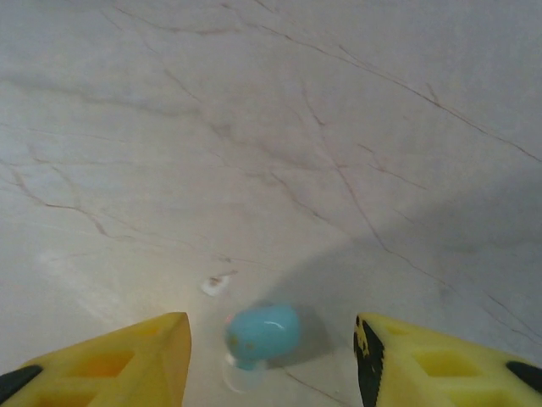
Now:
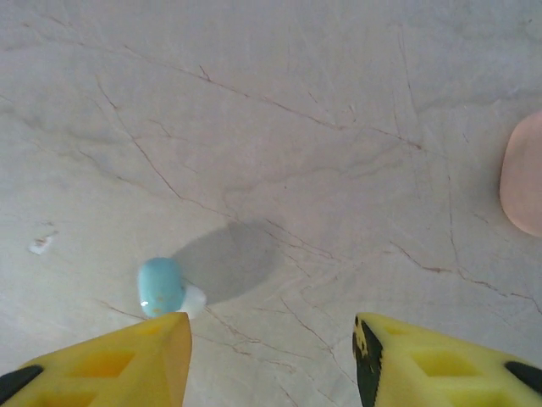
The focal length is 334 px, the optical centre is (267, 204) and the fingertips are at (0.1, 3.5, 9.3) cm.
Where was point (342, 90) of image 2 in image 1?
out of view
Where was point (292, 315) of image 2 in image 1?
out of view
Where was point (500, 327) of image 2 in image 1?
out of view
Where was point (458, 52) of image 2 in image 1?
out of view
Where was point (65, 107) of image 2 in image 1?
[261, 114]
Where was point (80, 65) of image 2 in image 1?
[284, 64]
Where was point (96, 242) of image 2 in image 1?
[279, 290]
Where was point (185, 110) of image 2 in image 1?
[404, 139]
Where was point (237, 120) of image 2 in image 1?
[466, 161]
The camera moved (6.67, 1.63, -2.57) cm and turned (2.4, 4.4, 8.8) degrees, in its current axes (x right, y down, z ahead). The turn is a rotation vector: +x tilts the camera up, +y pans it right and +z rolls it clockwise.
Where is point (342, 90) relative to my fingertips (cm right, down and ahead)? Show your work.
Match in image 1: out of view, so can't triangulate
Depth by eye ≈ 14.6 cm
Right of the camera = (x - centre x) · depth / focal length = (342 - 267) · 14.6 / 334 = 3.3 cm
Down from the camera = (y - centre y) · depth / focal length = (90 - 204) · 14.6 / 334 = -5.0 cm
From the fingertips = (right, down, depth) - fingertips = (3.3, -5.0, 14.6) - (0.1, 3.5, 9.3) = (3.2, -8.5, 5.3) cm
Between the fingers? no
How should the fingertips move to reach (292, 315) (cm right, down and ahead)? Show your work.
Match in image 1: out of view, so can't triangulate
Depth by eye ≈ 13.3 cm
Right of the camera = (x - centre x) · depth / focal length = (292 - 267) · 13.3 / 334 = 1.0 cm
Down from the camera = (y - centre y) · depth / focal length = (315 - 204) · 13.3 / 334 = 4.4 cm
From the fingertips = (right, down, depth) - fingertips = (1.0, 4.4, 13.3) - (0.1, 3.5, 9.3) = (0.9, 0.9, 4.0) cm
Between the fingers? no
